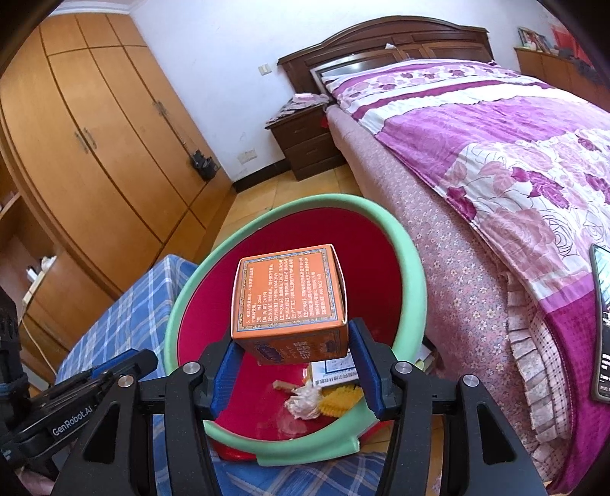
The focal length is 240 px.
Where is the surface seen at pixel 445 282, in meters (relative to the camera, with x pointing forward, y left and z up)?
(0.267, -0.192, -0.028)

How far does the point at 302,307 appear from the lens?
95 mm

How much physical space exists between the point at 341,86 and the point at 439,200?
1.487m

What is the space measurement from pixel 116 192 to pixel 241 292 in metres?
1.240

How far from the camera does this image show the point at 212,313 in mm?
267

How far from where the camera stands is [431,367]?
13.05 inches

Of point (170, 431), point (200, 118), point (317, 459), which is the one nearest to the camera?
point (170, 431)

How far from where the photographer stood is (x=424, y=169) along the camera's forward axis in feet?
1.272

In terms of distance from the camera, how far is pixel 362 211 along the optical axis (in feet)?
0.626

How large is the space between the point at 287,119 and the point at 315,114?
0.659 ft

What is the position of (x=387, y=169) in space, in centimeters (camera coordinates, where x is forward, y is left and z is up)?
(51.4, -21.4, 22.3)

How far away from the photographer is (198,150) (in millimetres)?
1626

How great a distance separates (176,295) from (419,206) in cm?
44.2

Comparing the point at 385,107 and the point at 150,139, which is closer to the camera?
the point at 385,107

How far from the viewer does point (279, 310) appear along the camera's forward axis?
9.6 cm

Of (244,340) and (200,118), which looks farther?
(200,118)

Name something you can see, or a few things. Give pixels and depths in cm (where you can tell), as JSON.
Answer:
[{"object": "orange cardboard box", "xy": [289, 293], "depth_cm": 10.0}, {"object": "phone", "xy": [602, 327]}, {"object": "wooden wardrobe", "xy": [95, 153]}]

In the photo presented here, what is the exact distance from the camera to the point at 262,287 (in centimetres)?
10.4
